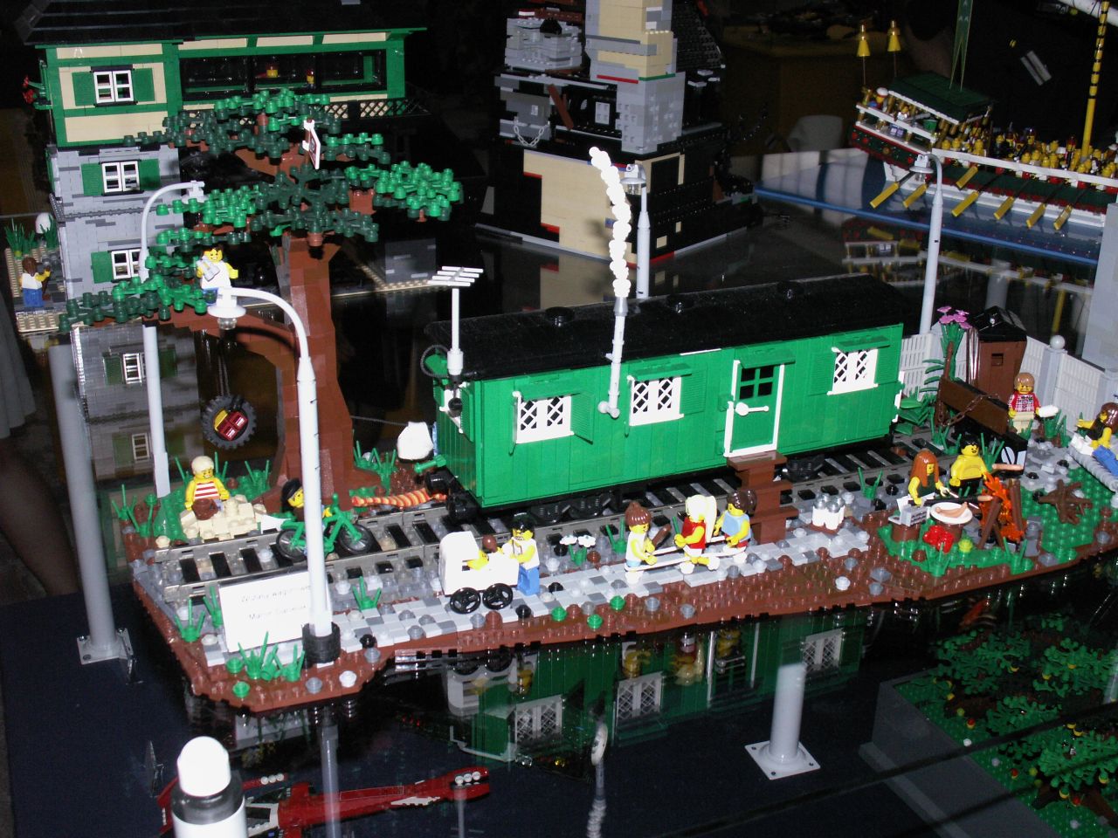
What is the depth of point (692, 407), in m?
0.704
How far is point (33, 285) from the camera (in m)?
1.069
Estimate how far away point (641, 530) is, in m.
0.668
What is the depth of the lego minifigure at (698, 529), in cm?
68.7
